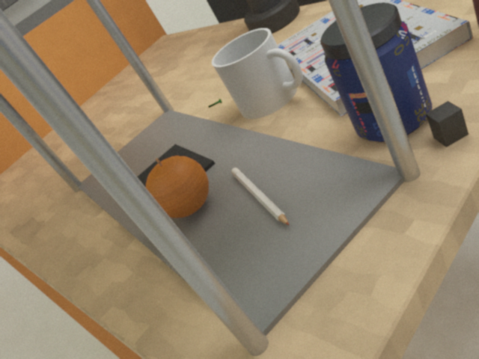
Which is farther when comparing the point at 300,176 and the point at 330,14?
the point at 330,14

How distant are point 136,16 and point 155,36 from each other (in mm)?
65

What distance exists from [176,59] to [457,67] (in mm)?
633

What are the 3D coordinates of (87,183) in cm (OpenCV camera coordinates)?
(-22.8, 0.6, 71.0)

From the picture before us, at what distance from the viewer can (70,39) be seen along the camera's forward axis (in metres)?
1.049

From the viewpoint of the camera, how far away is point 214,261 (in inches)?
17.04

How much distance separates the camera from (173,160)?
0.488m

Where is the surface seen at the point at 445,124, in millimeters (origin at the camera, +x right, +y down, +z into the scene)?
(172, -46, 393)

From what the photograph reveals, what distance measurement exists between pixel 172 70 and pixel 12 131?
36.6cm

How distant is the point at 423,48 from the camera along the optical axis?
503 mm

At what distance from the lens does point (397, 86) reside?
0.407m

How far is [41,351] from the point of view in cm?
150.9

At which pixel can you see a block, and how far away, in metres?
(447,123), 0.393 metres

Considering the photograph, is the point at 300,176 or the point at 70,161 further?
the point at 70,161

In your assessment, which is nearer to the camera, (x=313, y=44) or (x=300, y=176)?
(x=300, y=176)

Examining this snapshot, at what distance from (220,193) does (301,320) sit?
0.202m

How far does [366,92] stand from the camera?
0.352 meters

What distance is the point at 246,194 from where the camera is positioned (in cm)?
48.8

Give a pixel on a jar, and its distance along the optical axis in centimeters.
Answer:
[394,66], 39.7 centimeters
